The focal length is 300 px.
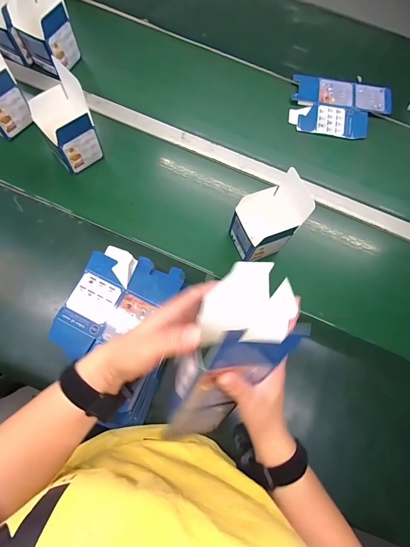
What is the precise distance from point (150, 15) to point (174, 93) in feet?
0.628

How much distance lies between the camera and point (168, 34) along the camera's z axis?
760 mm

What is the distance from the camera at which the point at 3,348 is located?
0.538 m

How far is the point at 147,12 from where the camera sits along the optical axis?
2.487 ft

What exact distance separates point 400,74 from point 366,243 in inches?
18.10

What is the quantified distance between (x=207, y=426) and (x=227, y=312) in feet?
0.659

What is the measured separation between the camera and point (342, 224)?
0.662 meters

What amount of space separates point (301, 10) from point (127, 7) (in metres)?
0.451

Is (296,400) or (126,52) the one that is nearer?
(296,400)

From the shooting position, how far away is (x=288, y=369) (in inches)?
22.56

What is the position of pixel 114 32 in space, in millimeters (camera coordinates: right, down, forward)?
(-229, -605, 767)

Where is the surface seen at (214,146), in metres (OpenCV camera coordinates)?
(0.021, -0.282, 0.678)

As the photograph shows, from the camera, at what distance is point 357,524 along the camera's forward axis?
0.512 metres

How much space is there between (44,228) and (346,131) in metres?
0.690

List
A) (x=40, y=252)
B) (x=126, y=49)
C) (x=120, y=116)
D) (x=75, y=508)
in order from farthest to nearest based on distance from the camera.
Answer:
(x=126, y=49)
(x=120, y=116)
(x=40, y=252)
(x=75, y=508)

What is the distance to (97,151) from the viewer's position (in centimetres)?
63.1

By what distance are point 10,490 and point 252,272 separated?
28.8 cm

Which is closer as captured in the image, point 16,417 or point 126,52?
point 16,417

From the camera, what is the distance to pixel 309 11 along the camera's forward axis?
80.5 cm

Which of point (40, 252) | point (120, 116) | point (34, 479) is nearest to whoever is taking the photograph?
point (34, 479)

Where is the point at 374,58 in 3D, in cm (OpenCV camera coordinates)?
(42.7, -54.2, 77.0)

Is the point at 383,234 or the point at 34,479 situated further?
the point at 383,234

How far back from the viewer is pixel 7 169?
70.5 cm
